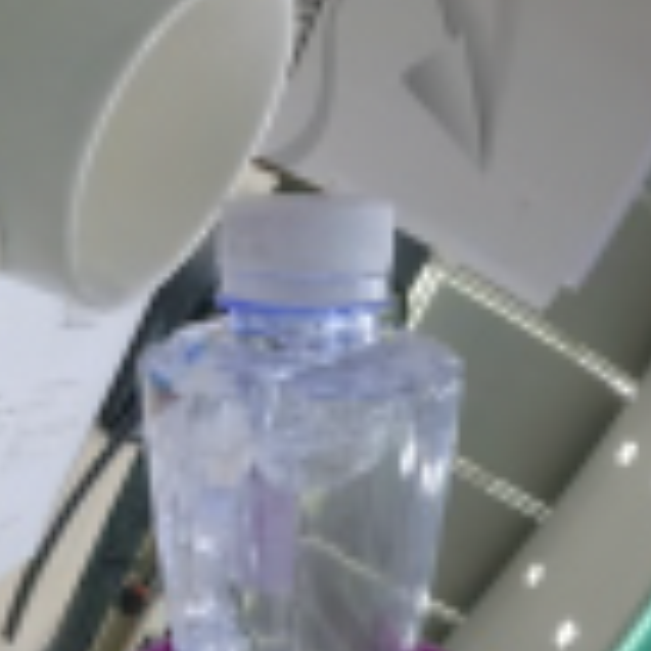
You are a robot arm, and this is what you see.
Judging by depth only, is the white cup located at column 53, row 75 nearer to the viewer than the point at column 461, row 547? yes
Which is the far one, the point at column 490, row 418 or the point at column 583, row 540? the point at column 490, row 418
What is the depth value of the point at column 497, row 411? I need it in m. 5.19 m
